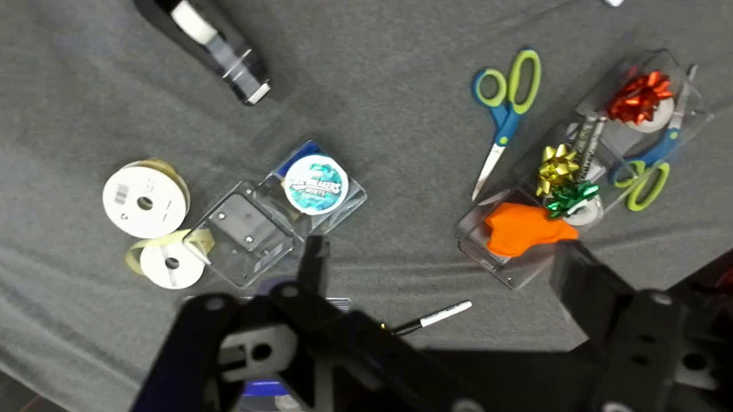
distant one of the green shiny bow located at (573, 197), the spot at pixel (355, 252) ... spot at pixel (355, 252)
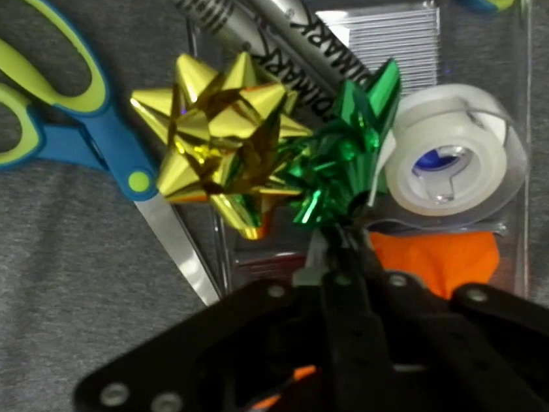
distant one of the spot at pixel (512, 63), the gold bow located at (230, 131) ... spot at pixel (512, 63)
